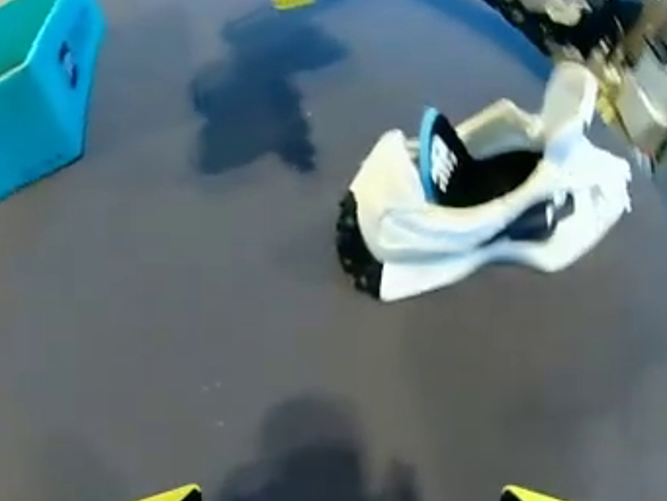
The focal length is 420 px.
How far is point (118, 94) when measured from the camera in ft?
1.480

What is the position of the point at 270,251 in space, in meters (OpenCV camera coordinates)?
(-0.050, 0.000, 0.333)

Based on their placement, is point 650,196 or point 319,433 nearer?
point 319,433

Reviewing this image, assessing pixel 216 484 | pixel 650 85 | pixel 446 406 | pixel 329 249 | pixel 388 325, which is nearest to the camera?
pixel 216 484

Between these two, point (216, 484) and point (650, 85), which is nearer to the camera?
point (216, 484)

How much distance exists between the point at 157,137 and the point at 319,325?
0.273 m

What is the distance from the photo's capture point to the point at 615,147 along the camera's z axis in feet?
1.436

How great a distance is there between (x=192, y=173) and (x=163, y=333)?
160mm

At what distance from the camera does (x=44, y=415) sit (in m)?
0.257

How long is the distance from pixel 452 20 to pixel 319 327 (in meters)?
0.540

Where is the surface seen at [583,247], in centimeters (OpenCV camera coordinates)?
(22.4, -1.2, 32.6)

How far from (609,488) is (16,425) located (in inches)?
19.62

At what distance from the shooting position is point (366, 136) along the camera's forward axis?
1.331ft

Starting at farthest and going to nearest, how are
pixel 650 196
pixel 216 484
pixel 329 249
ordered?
pixel 650 196, pixel 329 249, pixel 216 484

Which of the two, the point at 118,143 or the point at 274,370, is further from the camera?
the point at 118,143

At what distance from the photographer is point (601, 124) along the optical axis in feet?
1.512

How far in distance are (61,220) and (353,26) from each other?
443 mm

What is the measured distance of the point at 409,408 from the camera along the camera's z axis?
0.890ft

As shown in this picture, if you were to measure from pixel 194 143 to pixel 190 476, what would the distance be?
308 millimetres

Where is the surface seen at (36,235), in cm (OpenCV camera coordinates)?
(-30.2, -3.2, 34.5)

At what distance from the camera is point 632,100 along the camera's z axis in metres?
1.610

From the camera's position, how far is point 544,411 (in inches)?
10.62

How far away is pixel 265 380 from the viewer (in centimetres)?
27.9
